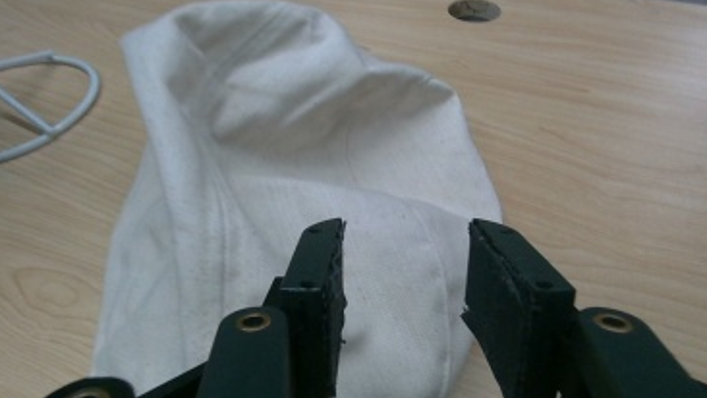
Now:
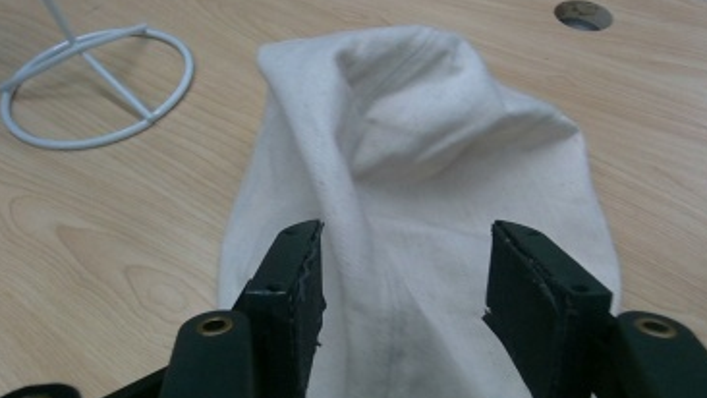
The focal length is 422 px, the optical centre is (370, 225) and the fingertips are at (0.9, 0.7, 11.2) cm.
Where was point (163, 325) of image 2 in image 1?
[50, 320]
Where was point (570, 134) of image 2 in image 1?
[447, 96]
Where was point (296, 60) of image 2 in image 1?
[142, 28]
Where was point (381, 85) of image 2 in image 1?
[238, 53]
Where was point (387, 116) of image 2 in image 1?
[246, 80]
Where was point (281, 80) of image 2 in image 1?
[126, 45]
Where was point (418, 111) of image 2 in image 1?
[277, 74]
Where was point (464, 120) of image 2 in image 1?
[325, 80]
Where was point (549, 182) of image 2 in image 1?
[430, 141]
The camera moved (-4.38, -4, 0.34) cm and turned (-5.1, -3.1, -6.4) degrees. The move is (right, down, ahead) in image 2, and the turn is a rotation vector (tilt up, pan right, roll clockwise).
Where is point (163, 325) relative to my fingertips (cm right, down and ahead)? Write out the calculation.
In image 1: (50, 320)
Lens distortion: small
Corrected for the turn = (50, 320) rotated by (5.1, 3.1, 6.4) degrees = (82, 245)
Disparity in x = 82 - 163 = -81 px
Pixels from centre = 82 - 370 = -288 px
Depth = (focal length * move right - pixels from centre * move ahead) / disparity = (422 * (-4.38) - (-288) * 0.34) / (-81) = (-1848.36 - (-97.92)) / (-81) = -1750.44 / (-81) = 21.6 cm
Right of the camera = (x - centre x) * depth / focal length = (163 - 370) * 21.6 / 422 = -10.6 cm
Down from the camera = (y - centre y) * depth / focal length = (325 - 225) * 21.6 / 422 = 5.1 cm
Offset = (right, down, depth) - fingertips = (-10.6, 5.1, 21.6) - (0.9, 0.7, 11.2) = (-11.5, 4.4, 10.4) cm
Is that point where the fingertips would close? no
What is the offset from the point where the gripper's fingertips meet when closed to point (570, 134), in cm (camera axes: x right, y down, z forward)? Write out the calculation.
In image 1: (447, 96)
Lens distortion: small
Corrected for the turn = (447, 96) rotated by (5.1, 3.1, 6.4) degrees = (490, 63)
Disparity in x = 490 - 570 = -80 px
Pixels from centre = 490 - 370 = 120 px
Depth = (focal length * move right - pixels from centre * move ahead) / disparity = (422 * (-4.38) - 120 * 0.34) / (-80) = (-1848.36 - 40.8) / (-80) = -1889.16 / (-80) = 23.6 cm
Right of the camera ≈ 11.3 cm
Down from the camera ≈ -5.2 cm
Offset = (right, down, depth) - fingertips = (11.3, -5.2, 23.6) - (0.9, 0.7, 11.2) = (10.4, -5.9, 12.4) cm
Is that point where the fingertips would close? no
